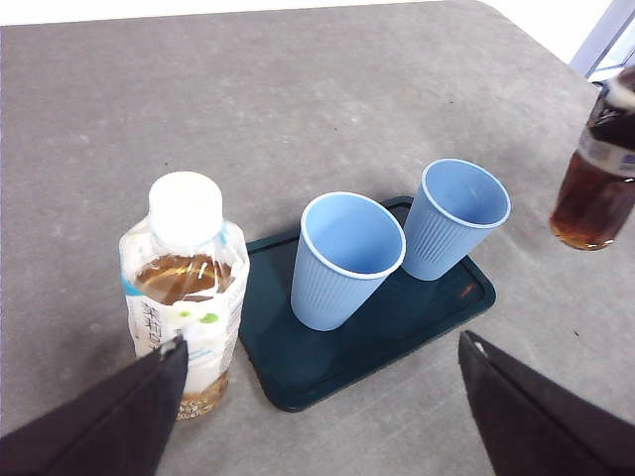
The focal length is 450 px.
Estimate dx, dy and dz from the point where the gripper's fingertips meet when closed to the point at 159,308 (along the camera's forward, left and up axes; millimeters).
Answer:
(88, 78, -3)

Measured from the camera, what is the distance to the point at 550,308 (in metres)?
0.495

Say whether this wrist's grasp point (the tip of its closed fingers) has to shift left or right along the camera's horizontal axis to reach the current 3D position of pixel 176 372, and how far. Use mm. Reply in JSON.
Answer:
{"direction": "left", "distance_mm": 38}

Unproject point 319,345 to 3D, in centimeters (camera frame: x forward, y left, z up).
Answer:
(39.7, 0.4, -9.4)

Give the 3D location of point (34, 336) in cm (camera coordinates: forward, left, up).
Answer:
(34.8, 22.3, -7.5)

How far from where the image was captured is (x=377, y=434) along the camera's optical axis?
1.199 ft

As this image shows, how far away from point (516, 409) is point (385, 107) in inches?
24.21

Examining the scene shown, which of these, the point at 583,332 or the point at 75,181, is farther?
the point at 583,332

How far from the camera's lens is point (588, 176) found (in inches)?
15.01

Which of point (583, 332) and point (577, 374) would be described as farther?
point (583, 332)

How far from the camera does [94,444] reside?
0.267 feet

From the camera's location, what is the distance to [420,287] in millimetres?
466

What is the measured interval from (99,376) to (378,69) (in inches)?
23.27

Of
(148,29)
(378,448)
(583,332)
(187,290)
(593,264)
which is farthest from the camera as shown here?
(148,29)

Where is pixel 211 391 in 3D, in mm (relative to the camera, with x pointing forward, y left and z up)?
(313, 78, -105)

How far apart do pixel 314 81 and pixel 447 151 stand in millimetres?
217

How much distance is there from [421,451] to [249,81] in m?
0.495

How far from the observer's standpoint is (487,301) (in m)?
0.472

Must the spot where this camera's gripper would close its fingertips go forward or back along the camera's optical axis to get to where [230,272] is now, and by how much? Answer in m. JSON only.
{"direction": "forward", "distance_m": 0.101}

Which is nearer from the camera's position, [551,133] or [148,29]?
[148,29]

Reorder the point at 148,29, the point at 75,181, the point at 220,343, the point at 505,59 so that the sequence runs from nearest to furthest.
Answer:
the point at 220,343 → the point at 75,181 → the point at 148,29 → the point at 505,59

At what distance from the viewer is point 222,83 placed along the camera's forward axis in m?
0.601

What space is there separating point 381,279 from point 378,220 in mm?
62

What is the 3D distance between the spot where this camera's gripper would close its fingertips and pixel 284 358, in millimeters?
270

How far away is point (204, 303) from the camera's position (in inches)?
8.44

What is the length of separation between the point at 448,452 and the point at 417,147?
15.43 inches

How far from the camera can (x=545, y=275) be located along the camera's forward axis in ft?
1.724
